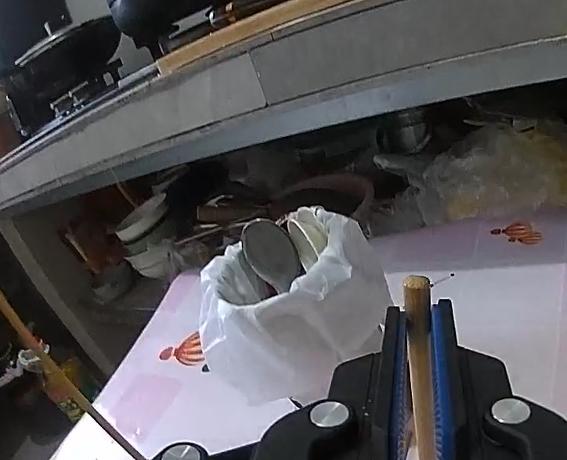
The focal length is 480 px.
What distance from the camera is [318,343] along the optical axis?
310 millimetres

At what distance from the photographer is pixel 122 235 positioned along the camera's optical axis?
1048 millimetres

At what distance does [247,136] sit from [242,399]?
0.29 meters

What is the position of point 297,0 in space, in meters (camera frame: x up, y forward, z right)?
(0.203, 0.397, 0.004)

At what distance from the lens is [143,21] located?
698 millimetres

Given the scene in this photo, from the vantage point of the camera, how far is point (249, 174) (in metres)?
1.03

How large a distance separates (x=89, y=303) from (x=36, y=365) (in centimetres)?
28.7

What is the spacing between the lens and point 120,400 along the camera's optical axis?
57.5cm

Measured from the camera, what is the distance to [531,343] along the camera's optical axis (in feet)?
1.20

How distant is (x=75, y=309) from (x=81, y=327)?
0.05 metres

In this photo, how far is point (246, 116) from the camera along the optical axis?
47.6 centimetres

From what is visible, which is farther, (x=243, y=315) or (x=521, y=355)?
(x=521, y=355)

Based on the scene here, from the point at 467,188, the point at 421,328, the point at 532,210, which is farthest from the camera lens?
the point at 467,188

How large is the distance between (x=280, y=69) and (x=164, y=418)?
0.39 m

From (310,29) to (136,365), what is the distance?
482mm

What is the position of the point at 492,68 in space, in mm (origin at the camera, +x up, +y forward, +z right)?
(139, 366, 173)

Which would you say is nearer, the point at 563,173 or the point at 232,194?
the point at 563,173

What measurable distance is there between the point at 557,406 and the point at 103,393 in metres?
0.55

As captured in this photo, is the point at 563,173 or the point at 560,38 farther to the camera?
the point at 563,173

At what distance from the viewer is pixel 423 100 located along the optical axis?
42.7cm

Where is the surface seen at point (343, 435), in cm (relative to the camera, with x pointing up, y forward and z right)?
(-3.6, 7.9, 0.9)

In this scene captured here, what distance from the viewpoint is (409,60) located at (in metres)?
0.36

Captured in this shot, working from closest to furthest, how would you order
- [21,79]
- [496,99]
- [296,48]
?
[296,48], [496,99], [21,79]
